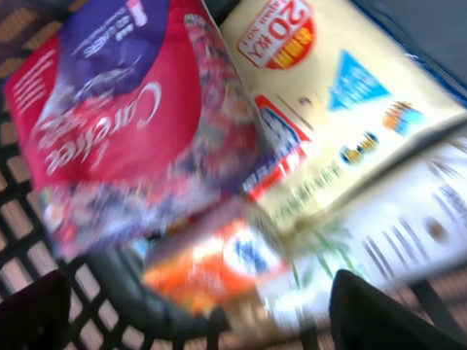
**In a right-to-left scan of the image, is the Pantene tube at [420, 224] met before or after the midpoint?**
Before

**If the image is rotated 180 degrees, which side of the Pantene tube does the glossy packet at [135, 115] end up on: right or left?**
Right

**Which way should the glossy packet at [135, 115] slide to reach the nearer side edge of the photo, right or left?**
Left

